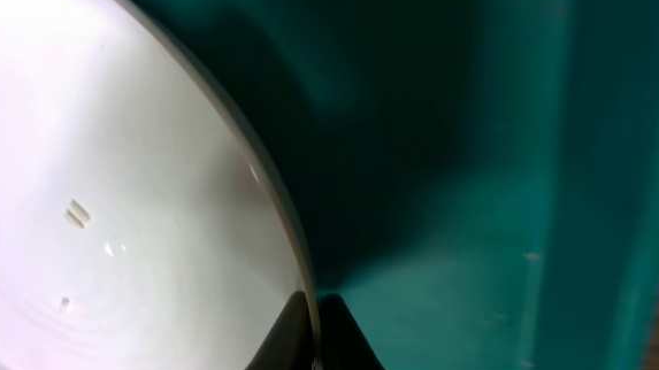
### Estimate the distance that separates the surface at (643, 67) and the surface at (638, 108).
~0.8 cm.

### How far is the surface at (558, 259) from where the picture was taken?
~9.1 cm.

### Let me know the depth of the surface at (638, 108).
~7.2 cm.

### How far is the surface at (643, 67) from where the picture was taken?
~7.0 cm.

